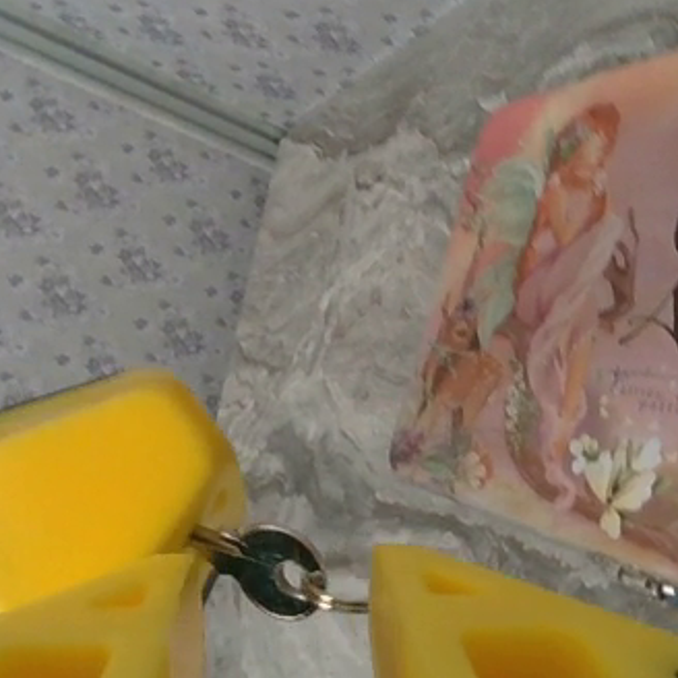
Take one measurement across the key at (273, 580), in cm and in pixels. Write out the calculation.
Actual span ≈ 1.1 cm
Edges: (255, 604), (303, 542)
Span in the image = √((303 − 255)² + (604 − 542)²) = 78 px
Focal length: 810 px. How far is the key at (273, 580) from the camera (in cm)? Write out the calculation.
Depth = focal length × actual span ÷ span in the image = 810 × 1.1 ÷ 78 = 11.4 cm
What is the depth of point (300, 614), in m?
0.110
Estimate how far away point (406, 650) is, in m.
0.073
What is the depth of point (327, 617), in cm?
50.5
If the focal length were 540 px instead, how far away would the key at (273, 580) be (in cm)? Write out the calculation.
Depth = focal length × actual span ÷ span in the image = 540 × 1.1 ÷ 78 = 7.6 cm
